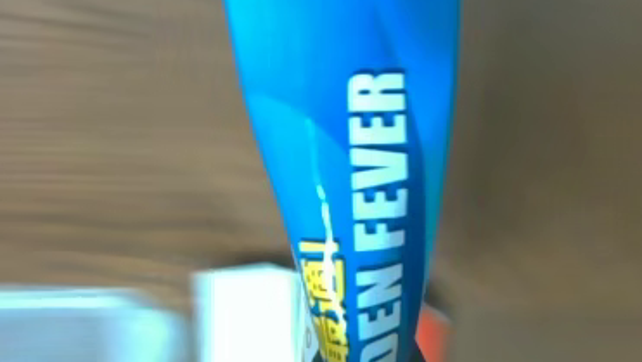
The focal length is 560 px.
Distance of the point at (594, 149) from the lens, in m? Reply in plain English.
The depth of the point at (594, 149) is 0.390 metres.

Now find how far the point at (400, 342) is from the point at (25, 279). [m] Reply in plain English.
The Euclidean distance from the point at (25, 279) to the point at (400, 342) measures 0.412 metres.

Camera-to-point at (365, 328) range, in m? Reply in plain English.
The depth of the point at (365, 328) is 0.063 metres.

